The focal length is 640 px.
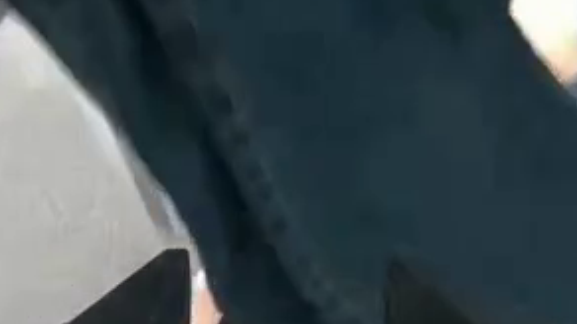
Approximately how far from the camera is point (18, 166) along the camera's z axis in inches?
53.11

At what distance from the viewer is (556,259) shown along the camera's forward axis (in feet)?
1.373

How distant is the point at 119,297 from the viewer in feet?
0.269

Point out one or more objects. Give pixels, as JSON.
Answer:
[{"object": "jeans", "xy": [348, 70]}]

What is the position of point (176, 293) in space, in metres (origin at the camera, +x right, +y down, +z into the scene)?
(-0.015, 0.018, 0.085)

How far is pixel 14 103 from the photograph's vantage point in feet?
4.655

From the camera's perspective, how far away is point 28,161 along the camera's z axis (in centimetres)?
135.5

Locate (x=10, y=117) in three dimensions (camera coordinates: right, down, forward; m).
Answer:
(-0.631, -0.101, 1.402)

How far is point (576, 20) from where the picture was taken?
0.549 metres

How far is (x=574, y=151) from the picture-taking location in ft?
1.431

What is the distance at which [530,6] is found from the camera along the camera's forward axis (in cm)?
55.5
